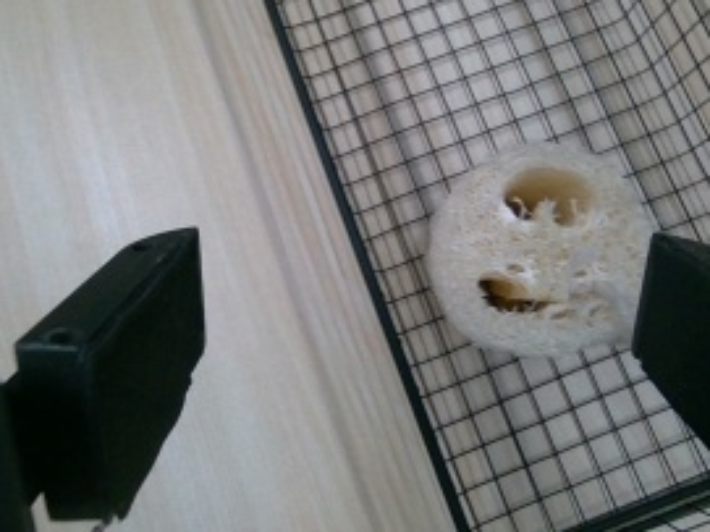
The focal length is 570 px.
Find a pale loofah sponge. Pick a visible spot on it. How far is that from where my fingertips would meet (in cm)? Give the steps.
Where the fingertips would meet: at (408, 250), depth ~ 11.2 cm
Pale loofah sponge: at (538, 224), depth ~ 15.9 cm
Ahead = object depth - fingertip depth = 15.9 - 11.2 = 4.7 cm
Right of the fingertips ~ 4.0 cm
Down from the fingertips ~ -0.5 cm
Straight-line distance = sqrt(ahead**2 + right**2 + down**2) = sqrt(4.7**2 + 4.0**2 + (-0.5)**2) = 6.2 cm
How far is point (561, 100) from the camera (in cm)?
24.8
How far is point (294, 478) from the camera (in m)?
0.223
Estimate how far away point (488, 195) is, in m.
0.162
